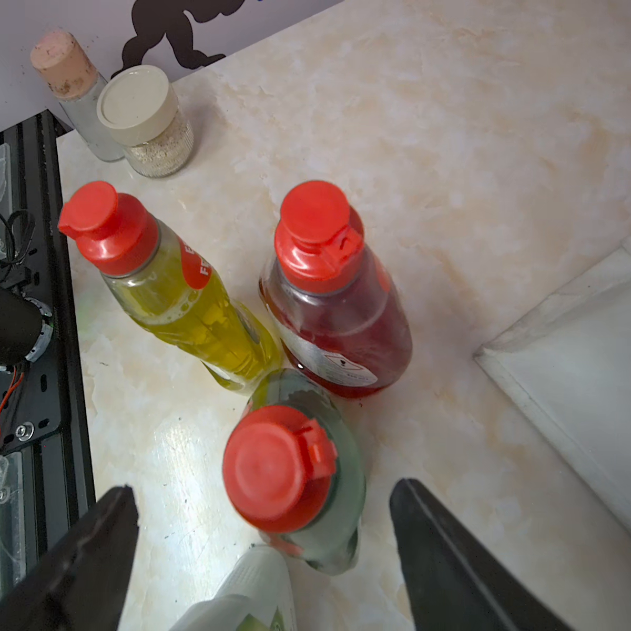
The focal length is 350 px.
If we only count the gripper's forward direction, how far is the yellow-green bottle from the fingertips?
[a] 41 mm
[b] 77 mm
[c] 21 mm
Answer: b
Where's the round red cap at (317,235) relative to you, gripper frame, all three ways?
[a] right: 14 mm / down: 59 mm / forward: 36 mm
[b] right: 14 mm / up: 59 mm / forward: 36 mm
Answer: b
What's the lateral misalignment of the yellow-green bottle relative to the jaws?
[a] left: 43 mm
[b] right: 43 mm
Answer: a
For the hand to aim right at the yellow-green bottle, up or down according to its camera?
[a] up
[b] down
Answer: a
